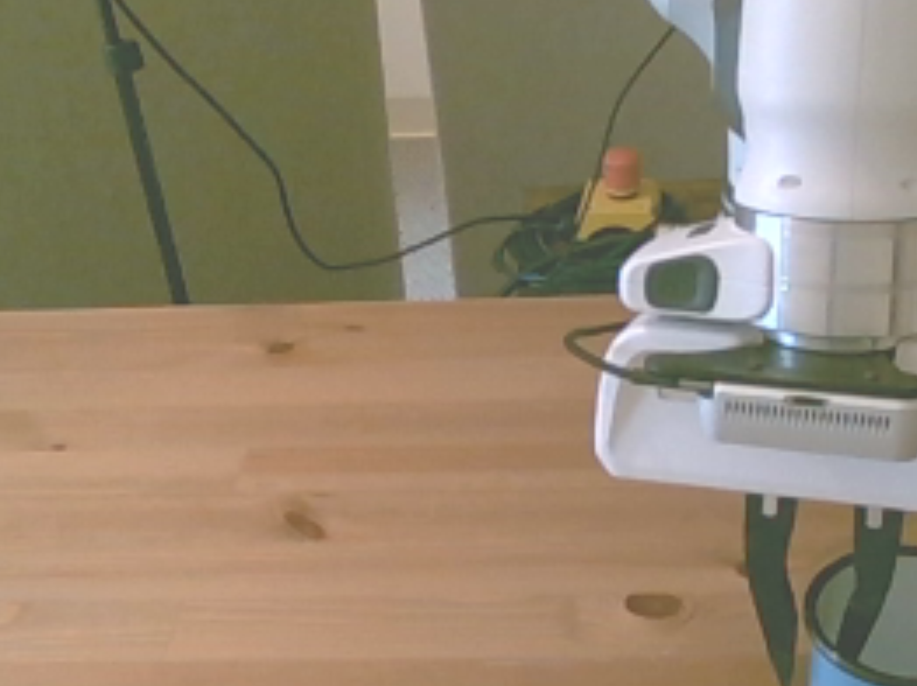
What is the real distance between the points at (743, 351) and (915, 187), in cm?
9.6
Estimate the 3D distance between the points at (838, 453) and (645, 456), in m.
0.082
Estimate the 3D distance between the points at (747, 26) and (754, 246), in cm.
8.4
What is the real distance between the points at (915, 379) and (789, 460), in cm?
6.3
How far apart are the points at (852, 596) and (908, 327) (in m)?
0.129
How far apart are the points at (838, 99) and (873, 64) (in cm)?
1.7
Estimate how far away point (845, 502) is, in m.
0.581
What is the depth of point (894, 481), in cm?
56.5
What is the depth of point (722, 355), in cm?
56.7
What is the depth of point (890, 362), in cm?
55.0
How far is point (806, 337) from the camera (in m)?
0.531
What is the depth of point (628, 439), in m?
0.594
